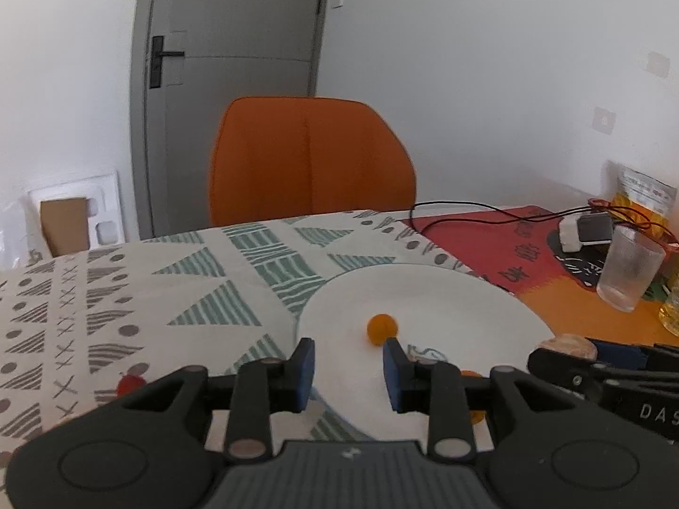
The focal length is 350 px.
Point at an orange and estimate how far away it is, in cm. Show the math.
Pixel: (381, 327)
Endpoints: (368, 336), (395, 320)
Size in the image = √((395 - 368)² + (336 - 320)²) = 31 px
Physical size ≈ 2.4 cm
Distance = focal length × physical size / size in the image = 350 × 2.4 / 31 = 27.1 cm
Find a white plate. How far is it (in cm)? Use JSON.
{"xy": [457, 315], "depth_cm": 30.0}
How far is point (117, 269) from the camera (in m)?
0.314
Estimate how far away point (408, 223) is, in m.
0.532
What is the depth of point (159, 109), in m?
1.211
